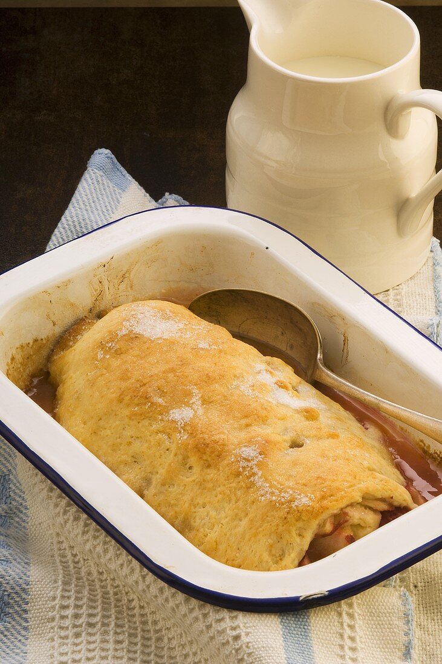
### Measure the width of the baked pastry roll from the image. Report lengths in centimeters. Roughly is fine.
About 10 cm across.

